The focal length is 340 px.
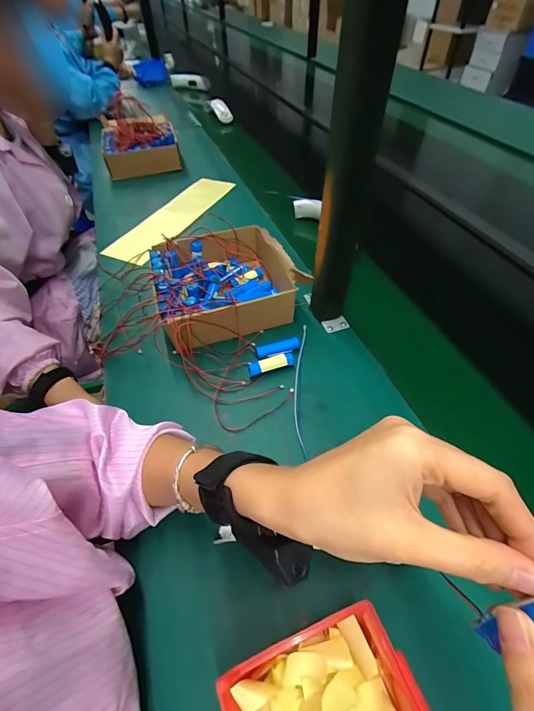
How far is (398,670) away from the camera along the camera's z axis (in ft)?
0.812

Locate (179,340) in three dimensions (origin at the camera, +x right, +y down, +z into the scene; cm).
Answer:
(-12.0, -2.1, 46.4)

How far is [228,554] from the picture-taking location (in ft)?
1.154

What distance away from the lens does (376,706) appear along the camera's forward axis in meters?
0.258

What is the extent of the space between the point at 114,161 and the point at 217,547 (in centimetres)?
92.5

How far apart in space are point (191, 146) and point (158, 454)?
107.7cm

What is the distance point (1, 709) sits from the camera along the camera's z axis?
153 mm

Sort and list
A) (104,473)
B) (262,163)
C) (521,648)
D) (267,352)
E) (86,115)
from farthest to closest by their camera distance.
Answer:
(262,163) → (86,115) → (267,352) → (104,473) → (521,648)

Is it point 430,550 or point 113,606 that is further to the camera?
point 113,606

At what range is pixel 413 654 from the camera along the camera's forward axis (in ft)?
0.942

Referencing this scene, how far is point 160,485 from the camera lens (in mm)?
307

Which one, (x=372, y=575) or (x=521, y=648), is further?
(x=372, y=575)

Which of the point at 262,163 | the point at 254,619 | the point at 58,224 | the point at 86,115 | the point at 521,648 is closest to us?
the point at 521,648

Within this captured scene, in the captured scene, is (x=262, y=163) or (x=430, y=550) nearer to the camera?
(x=430, y=550)

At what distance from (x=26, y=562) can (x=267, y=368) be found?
337 mm

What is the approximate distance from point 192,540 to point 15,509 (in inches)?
8.30

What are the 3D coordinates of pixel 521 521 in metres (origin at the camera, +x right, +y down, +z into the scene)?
(0.116, 0.076, 0.154)

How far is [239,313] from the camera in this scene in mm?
499

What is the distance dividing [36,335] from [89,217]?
1.269m

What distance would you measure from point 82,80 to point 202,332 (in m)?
1.219

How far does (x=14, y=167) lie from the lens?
0.579 meters

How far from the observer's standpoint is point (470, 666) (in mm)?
264

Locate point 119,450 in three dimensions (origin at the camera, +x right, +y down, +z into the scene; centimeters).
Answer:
(-13.1, 8.4, 29.8)
